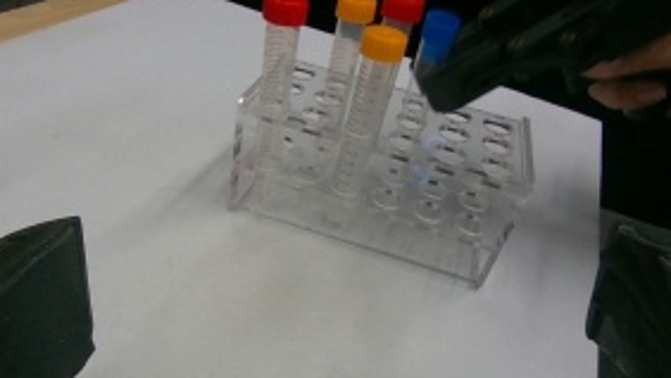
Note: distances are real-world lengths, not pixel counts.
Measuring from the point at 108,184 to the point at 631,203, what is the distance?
1332 millimetres

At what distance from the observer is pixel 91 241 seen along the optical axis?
0.875 feet

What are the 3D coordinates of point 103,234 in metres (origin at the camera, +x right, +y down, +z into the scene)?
(-0.128, 0.025, 0.273)

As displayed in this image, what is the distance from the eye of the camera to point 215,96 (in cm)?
42.4

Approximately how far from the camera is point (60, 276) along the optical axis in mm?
74

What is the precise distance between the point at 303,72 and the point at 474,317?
178mm

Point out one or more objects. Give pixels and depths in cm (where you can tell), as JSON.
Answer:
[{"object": "clear plastic rack", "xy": [488, 246]}, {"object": "blue cap", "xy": [439, 34], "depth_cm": 25.9}]

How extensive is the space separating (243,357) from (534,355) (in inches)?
5.79

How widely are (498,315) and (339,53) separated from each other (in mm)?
171

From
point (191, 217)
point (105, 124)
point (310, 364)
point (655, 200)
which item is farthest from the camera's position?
point (655, 200)

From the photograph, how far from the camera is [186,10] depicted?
566 millimetres

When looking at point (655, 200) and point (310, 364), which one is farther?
point (655, 200)

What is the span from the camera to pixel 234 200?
30.7 centimetres

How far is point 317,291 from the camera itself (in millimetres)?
272

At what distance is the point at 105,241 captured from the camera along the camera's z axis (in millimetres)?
269

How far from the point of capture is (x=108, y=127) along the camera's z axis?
0.36 m

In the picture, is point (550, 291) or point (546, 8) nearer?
point (546, 8)

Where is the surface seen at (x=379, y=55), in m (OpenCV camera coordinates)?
(0.020, -0.061, 0.245)
